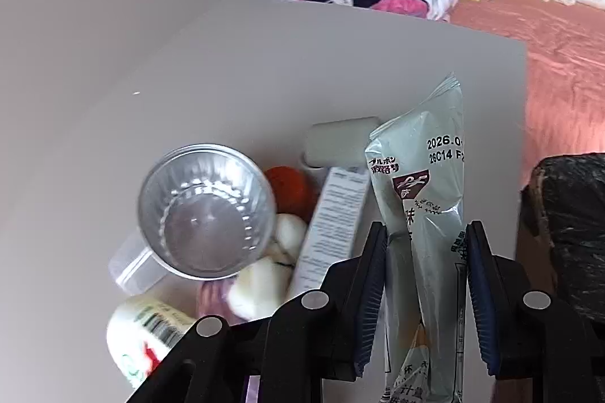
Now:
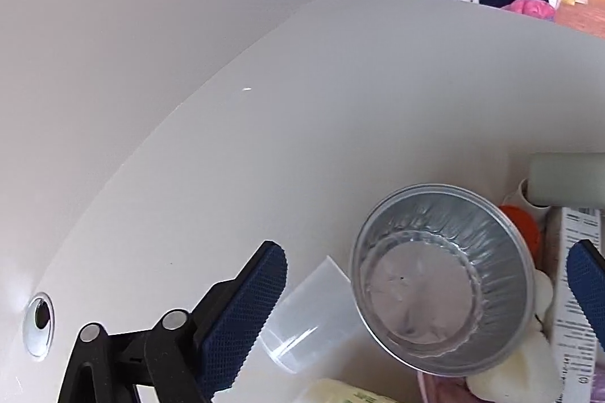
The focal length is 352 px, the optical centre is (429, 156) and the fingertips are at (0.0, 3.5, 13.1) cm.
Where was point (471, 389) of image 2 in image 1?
[226, 303]
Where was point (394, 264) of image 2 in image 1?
[189, 210]
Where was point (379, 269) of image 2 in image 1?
[179, 212]
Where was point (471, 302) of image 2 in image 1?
[239, 239]
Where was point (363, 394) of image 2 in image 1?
[163, 306]
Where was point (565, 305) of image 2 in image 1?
[313, 245]
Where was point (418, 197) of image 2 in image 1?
[193, 155]
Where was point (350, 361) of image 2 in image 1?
[173, 290]
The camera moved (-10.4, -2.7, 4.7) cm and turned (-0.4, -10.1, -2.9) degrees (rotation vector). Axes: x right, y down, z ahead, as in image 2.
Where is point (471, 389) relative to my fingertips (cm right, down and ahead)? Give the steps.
In image 1: (226, 303)
Lens distortion: too large to triangulate
Depth ≈ 12.7 cm
Right of the camera ≈ 1.8 cm
Down from the camera ≈ 10.1 cm
From the fingertips = (right, down, depth) - fingertips = (1.8, 10.1, 12.7) - (0.0, 3.5, 13.1) = (1.8, 6.6, -0.4) cm
If I closed now, would that point be between the fingertips? no
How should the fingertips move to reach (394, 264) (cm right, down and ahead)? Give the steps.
In image 1: (189, 210)
Lens distortion: too large to triangulate
Depth ≈ 16.7 cm
Right of the camera ≈ -1.7 cm
Down from the camera ≈ 5.3 cm
From the fingertips = (right, down, depth) - fingertips = (-1.7, 5.3, 16.7) - (0.0, 3.5, 13.1) = (-1.7, 1.8, 3.6) cm
If I closed now, would that point be between the fingertips? no
